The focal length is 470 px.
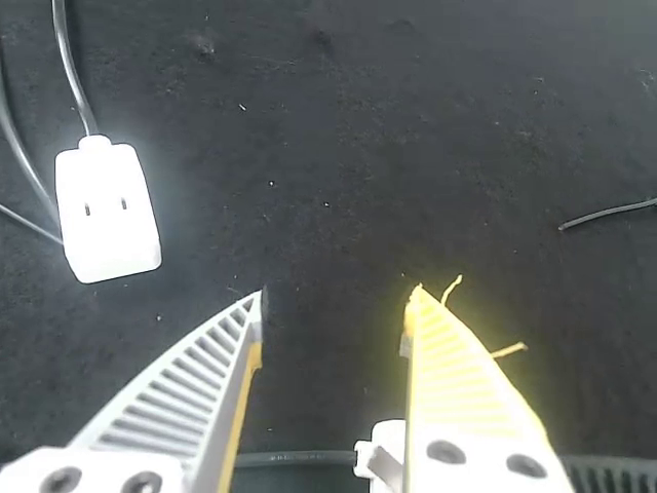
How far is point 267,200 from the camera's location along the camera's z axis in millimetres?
212

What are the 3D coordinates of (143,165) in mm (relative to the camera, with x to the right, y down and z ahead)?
(-76, -32, 204)

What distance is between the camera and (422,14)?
30.3 centimetres

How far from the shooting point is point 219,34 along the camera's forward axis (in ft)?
0.822

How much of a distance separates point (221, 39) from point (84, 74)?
0.235 feet

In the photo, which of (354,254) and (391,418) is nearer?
(391,418)

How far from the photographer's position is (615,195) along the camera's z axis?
10.83 inches

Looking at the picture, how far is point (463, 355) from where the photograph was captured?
0.349ft

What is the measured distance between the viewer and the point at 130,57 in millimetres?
229

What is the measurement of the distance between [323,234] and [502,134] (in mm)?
135

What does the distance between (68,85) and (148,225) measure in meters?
0.092

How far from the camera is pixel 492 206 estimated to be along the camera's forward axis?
0.247 meters

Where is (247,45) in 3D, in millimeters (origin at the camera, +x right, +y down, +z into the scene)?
(-37, -104, 252)

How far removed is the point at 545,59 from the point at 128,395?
33.4 centimetres

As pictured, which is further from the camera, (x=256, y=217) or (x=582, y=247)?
(x=582, y=247)

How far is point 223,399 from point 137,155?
5.92 inches

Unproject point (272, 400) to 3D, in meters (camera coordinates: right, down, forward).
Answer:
(-0.017, 0.060, 0.176)

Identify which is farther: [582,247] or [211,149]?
[582,247]

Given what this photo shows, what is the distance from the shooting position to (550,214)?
0.840 feet

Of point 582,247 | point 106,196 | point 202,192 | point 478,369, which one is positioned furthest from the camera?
point 582,247

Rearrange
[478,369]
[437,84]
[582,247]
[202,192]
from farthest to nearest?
1. [437,84]
2. [582,247]
3. [202,192]
4. [478,369]

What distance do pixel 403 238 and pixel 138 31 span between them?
17.0 cm

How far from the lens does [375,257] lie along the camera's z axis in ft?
0.704
